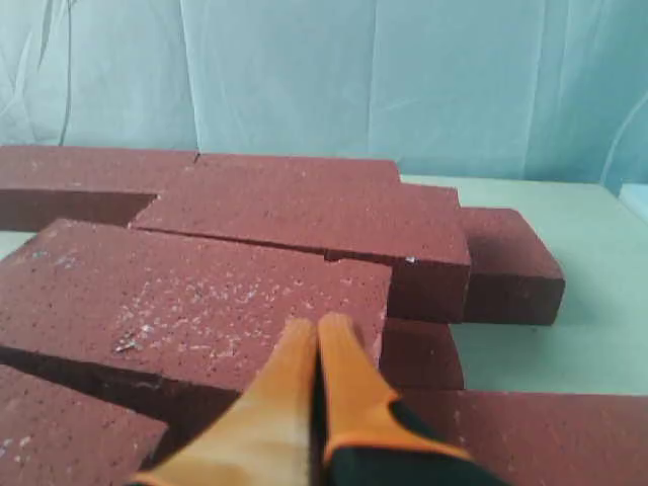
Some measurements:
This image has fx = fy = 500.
From where the picture was taken, the speckled brick at (193, 298) is about 283 millimetres away.
A string stretched from the point at (217, 31) to the speckled brick at (193, 298) would measure 476 millimetres.
The distance from the camera to the point at (506, 86) comes out to 673 millimetres.
The camera sees the point at (435, 404) at a depth of 286 millimetres.
The camera depth at the point at (217, 31) is 655 millimetres.
From the viewpoint of this photo, the point at (342, 81) is 679 millimetres away.
How much farther the point at (626, 406) is than the point at (325, 334) from the camera: 190 millimetres.
